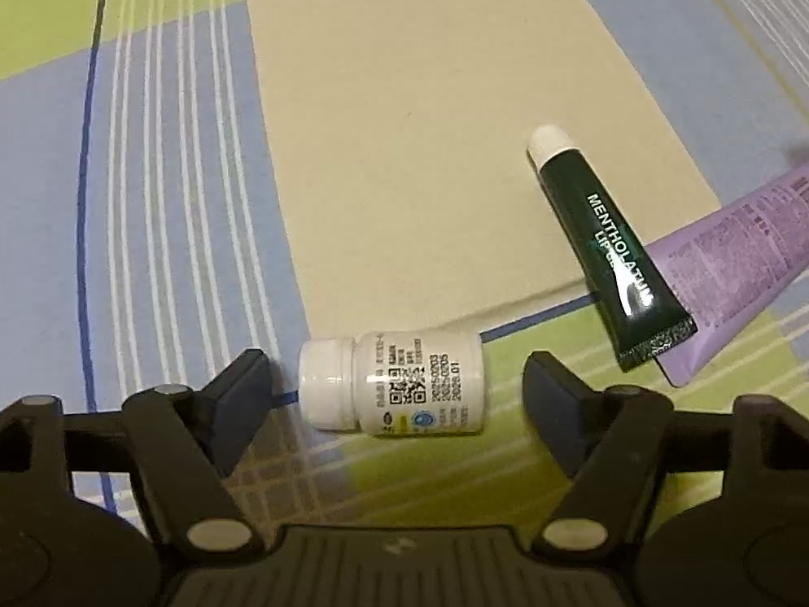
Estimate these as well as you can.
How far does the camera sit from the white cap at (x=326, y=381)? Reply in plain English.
Approximately 14.1 cm.
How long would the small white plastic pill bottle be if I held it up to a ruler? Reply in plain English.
I'd say 4.4 cm.
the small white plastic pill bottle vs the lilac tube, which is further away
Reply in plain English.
Farther: the lilac tube
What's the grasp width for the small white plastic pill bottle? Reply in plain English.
roughly 2.6 cm
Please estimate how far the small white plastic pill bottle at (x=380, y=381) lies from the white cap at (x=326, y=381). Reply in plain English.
About 1.3 cm, straight-line.
